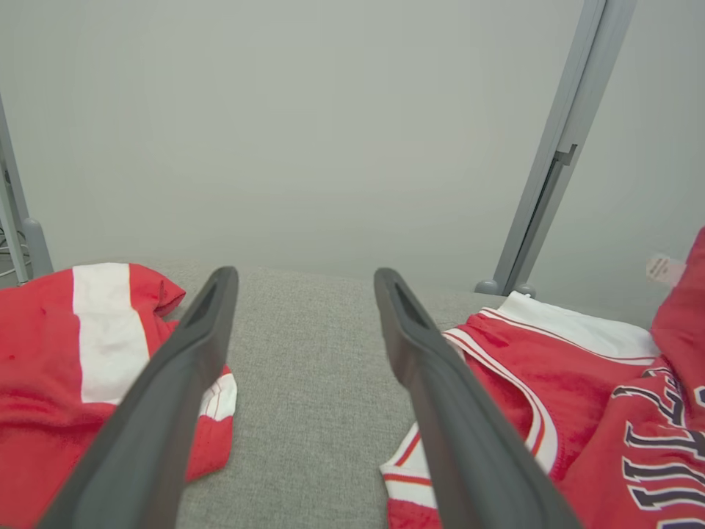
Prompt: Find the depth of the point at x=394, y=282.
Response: The point at x=394, y=282 has a depth from the camera of 9.8cm.

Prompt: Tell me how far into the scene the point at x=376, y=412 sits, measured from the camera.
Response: The point at x=376, y=412 has a depth from the camera of 24.2cm.

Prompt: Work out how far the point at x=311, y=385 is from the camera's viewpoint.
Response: From the viewpoint of this photo, the point at x=311, y=385 is 25.5cm away.

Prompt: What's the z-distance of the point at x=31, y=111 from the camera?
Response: Relative to the camera, the point at x=31, y=111 sits at a depth of 60.2cm.

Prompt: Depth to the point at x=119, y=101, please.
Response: The point at x=119, y=101 appears at a camera distance of 59.0cm.

